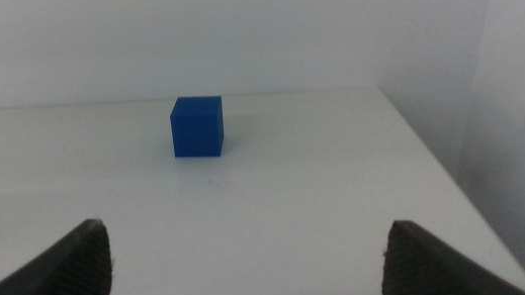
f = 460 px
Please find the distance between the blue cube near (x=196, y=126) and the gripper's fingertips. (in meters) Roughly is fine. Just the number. 0.36
